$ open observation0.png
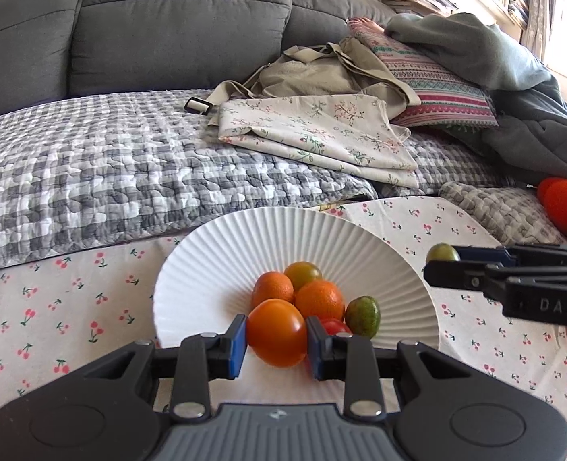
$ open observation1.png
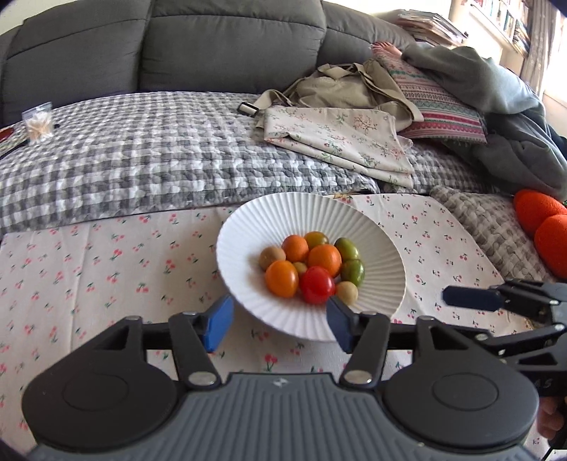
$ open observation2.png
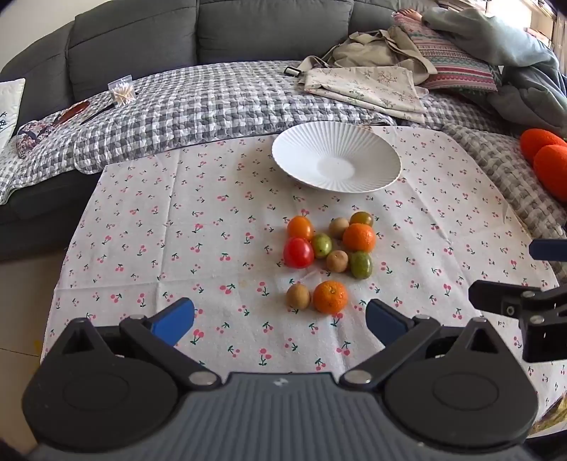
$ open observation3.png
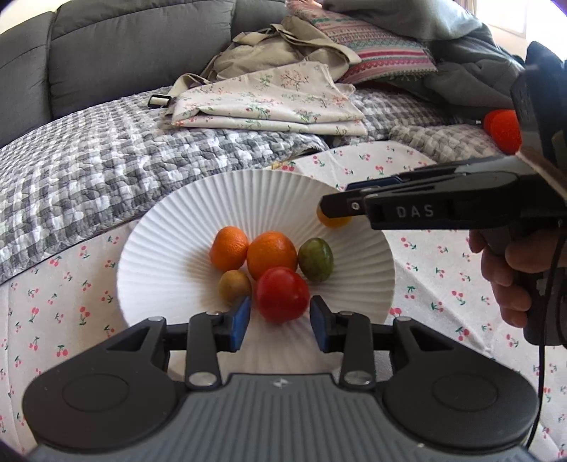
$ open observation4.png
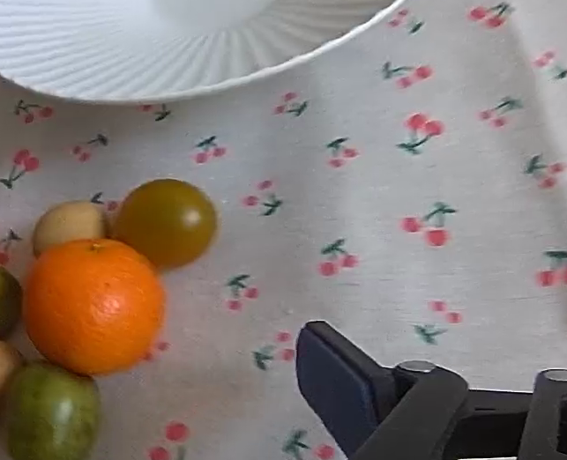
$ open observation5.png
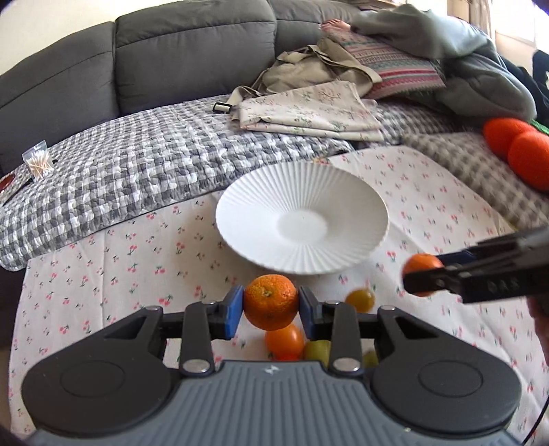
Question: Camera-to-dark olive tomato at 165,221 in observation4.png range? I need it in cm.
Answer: roughly 19.8 cm

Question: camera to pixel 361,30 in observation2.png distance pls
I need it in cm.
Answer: roughly 76.2 cm

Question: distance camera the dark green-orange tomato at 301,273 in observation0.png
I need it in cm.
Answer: roughly 23.8 cm

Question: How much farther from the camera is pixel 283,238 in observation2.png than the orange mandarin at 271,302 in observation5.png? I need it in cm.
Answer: 20.8 cm

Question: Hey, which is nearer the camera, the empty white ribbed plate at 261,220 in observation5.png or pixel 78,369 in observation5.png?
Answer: pixel 78,369 in observation5.png

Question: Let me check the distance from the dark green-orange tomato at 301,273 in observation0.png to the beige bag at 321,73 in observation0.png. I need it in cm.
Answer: roughly 52.3 cm

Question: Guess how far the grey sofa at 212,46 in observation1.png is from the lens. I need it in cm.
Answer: roughly 63.0 cm

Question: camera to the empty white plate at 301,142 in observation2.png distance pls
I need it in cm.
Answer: roughly 45.2 cm

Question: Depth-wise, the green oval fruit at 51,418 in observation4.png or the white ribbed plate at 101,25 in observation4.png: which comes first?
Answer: the green oval fruit

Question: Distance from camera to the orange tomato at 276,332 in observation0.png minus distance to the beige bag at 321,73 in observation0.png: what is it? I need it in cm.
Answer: roughly -46.1 cm

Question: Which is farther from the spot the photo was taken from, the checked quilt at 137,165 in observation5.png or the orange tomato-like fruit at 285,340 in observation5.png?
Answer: the checked quilt

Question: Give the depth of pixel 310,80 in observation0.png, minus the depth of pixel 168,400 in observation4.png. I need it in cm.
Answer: 38.6 cm

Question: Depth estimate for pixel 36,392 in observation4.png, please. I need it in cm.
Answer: roughly 16.8 cm

